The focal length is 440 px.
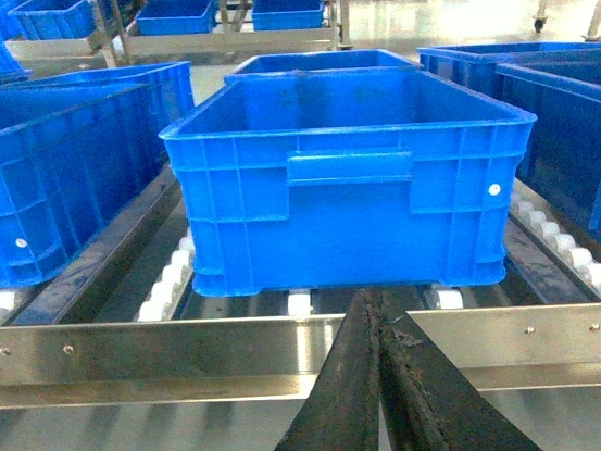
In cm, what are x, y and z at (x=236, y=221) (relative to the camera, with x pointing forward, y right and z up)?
(39.6, -5.8, 0.4)

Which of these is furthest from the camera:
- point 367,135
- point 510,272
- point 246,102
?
point 246,102

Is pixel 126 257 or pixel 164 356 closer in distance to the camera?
pixel 164 356

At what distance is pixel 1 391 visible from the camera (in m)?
0.40

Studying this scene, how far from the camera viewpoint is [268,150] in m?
0.37

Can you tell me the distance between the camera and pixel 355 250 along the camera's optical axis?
0.41 m

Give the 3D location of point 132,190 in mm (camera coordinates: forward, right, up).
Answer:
(702, -267, 55)

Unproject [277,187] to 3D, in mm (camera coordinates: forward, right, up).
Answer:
(382, -20, 33)

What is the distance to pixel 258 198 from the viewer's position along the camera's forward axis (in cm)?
38.8

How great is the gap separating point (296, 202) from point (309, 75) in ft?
1.46

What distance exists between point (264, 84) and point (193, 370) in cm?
52.8

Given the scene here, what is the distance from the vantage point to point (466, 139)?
362 millimetres

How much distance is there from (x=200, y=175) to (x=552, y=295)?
0.33m

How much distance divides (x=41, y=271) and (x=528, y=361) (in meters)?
0.50

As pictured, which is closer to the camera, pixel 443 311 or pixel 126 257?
pixel 443 311

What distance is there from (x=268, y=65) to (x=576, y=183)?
813mm

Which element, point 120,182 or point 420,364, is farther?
point 120,182

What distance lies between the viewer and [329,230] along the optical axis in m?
0.40

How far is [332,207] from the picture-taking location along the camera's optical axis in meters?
0.39

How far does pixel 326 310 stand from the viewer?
1.414ft

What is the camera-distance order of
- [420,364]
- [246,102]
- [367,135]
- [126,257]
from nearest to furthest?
1. [420,364]
2. [367,135]
3. [126,257]
4. [246,102]

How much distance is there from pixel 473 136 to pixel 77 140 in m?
0.46

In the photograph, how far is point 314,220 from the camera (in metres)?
0.39
